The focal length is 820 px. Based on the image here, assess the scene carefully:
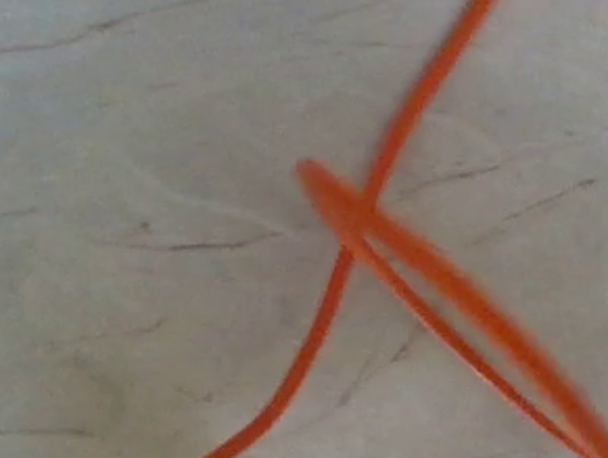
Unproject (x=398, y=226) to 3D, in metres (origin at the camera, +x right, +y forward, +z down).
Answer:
(0.010, 0.085, 0.000)

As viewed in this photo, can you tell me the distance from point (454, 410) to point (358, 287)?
21mm

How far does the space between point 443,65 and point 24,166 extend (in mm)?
41

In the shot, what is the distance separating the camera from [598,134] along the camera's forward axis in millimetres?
82

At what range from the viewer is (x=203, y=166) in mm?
82

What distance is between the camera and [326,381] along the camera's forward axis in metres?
0.093

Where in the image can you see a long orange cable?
[429, 78]

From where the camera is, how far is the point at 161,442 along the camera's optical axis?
0.095 m

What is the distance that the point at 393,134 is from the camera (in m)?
0.081

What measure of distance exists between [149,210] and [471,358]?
3.9cm

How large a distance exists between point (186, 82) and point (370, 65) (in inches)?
0.68

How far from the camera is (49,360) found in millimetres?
90

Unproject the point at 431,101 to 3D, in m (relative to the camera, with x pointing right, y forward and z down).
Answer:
(0.013, 0.080, -0.012)

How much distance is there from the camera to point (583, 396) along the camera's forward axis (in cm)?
9.6

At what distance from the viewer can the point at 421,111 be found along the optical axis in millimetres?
80
